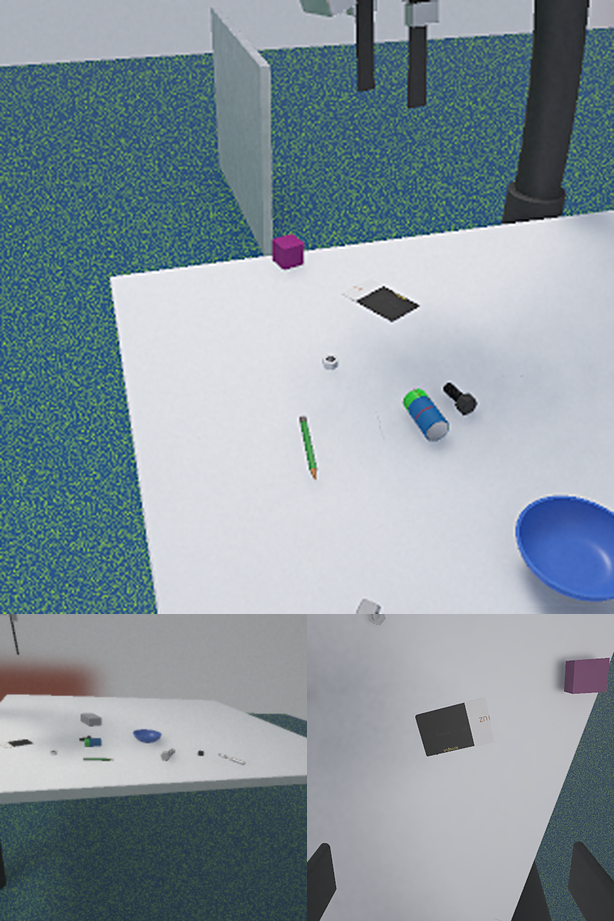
**Question:** how far away is the cube at (587, 676) from the camera in this shot
**Answer:** 29.2cm or so.

**Question:** how far away is the card at (455, 727) from the camera in this shot
**Answer:** 34.8cm or so.

**Question:** how far away is the nut at (381, 618) from the camera in this shot
**Answer:** 30.7cm or so.

**Question:** how far away is pixel (387, 789) from the camera in this shot
**Answer:** 38.1cm or so.

**Question:** how far away is pixel (612, 708) from the camera in this shot
**Answer:** 113.4cm or so.

**Question:** how far away is pixel (466, 841) from the camera in this shot
**Answer:** 39.8cm or so.

**Question:** How far does pixel (524, 717) lie from the point of view of this shot?
**Answer:** Maybe 34.0cm.

**Question:** Compute the depth of pixel (361, 737) in camera coordinates.
**Answer:** The depth is 36.0cm.

